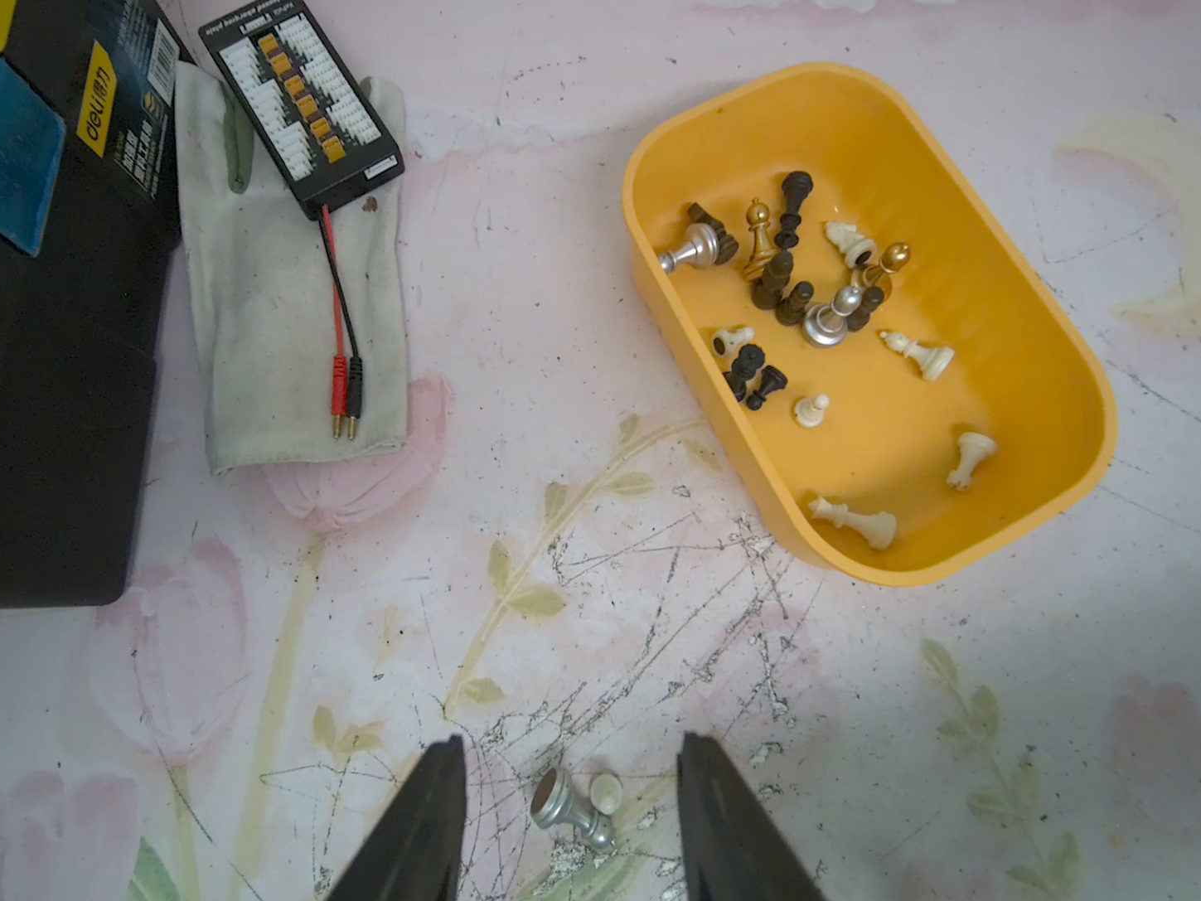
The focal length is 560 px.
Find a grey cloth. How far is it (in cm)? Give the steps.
Position in the image: (254, 248)
Opposite edges: (188, 269), (396, 258)
Span in the image = √((396 − 188)² + (269 − 258)²) = 208 px
Physical span ≈ 11.9 cm
Distance = focal length × physical span / span in the image = 560 × 11.9 / 208 = 32.0 cm
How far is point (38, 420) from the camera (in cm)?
24.0
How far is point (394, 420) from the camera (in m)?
0.311
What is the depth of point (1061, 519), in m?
0.305
